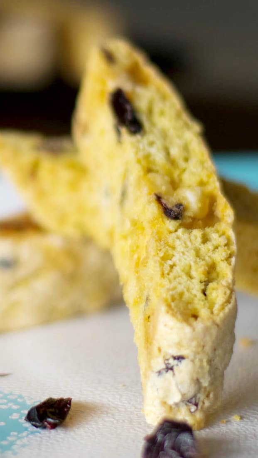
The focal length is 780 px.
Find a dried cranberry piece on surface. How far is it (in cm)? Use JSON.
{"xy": [49, 412], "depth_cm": 18.5}
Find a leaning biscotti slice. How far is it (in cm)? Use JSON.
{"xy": [158, 230], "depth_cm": 20.0}
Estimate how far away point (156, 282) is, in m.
0.191
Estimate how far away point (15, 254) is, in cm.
25.9
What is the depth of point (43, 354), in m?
0.236
